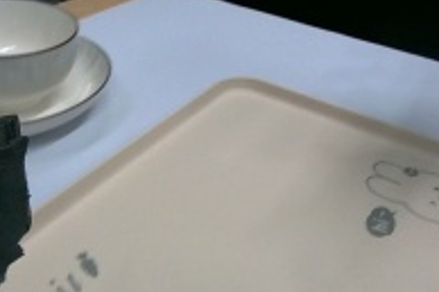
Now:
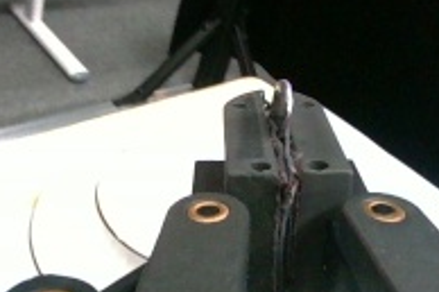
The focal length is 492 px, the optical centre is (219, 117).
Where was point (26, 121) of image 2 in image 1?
out of view
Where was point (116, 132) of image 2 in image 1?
out of view
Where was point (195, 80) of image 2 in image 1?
hidden
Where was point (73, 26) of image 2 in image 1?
out of view
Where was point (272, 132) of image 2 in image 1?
on the gripper
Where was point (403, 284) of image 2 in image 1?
on the gripper
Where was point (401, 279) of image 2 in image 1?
on the gripper
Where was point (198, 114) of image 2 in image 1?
hidden
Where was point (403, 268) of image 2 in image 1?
on the gripper
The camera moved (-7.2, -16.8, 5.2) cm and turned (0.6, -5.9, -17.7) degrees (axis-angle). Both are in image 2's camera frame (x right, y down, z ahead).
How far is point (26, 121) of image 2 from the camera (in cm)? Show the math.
In image 1: out of view, so can't triangulate
Estimated depth: about 141.7 cm
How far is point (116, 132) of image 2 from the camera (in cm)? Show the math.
In image 1: out of view, so can't triangulate
Estimated depth: about 52.8 cm
